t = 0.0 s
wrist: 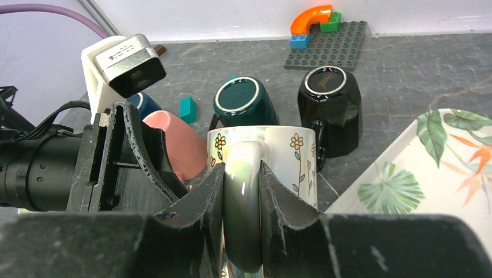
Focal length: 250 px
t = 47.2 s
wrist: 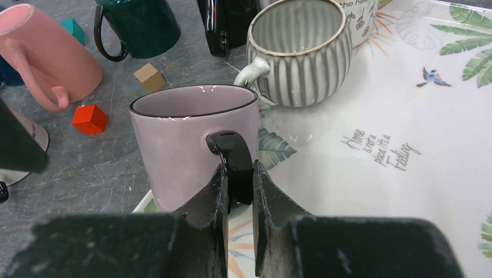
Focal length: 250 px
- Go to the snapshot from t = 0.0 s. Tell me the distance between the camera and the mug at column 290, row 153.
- about 16.8cm
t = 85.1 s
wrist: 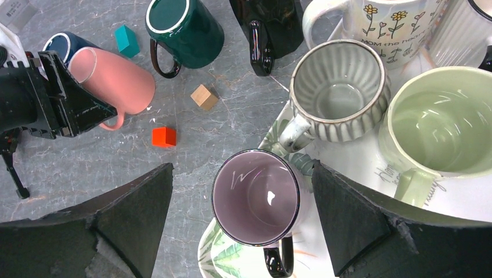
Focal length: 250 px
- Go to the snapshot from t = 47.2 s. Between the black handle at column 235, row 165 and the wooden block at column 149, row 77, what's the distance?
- about 23.2cm
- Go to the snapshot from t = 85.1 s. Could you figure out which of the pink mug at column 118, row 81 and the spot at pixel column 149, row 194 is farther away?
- the pink mug at column 118, row 81
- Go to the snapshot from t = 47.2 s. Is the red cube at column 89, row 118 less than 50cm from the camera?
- yes
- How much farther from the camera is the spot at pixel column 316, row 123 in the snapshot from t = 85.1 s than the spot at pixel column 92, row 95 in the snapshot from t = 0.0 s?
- 6.7cm
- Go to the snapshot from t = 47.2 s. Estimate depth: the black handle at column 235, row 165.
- about 12.6cm
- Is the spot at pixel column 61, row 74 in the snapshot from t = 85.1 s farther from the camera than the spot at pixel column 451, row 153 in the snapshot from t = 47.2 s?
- yes
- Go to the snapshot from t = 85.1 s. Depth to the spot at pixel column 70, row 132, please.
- about 29.9cm
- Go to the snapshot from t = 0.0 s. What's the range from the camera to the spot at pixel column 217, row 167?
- about 13.3cm
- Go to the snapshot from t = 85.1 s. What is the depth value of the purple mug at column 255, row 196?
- about 30.7cm
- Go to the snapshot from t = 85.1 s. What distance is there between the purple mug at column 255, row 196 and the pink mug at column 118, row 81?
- about 24.4cm
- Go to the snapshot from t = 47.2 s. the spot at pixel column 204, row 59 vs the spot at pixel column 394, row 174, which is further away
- the spot at pixel column 204, row 59
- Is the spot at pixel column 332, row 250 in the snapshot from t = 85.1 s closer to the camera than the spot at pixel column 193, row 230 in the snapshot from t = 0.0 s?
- no
